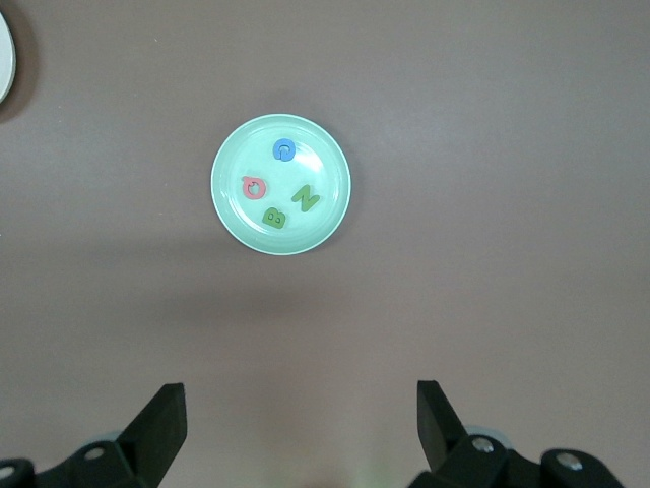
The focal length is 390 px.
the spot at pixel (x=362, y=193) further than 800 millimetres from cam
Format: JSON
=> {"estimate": false}
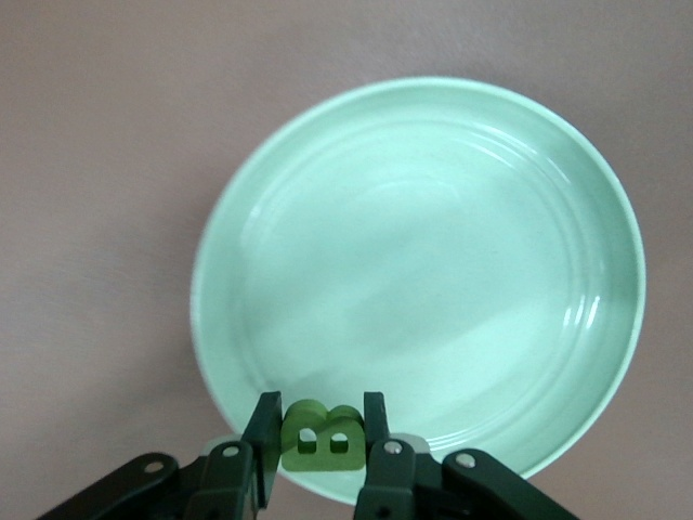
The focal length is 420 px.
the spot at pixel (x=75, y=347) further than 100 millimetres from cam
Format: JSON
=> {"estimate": true}
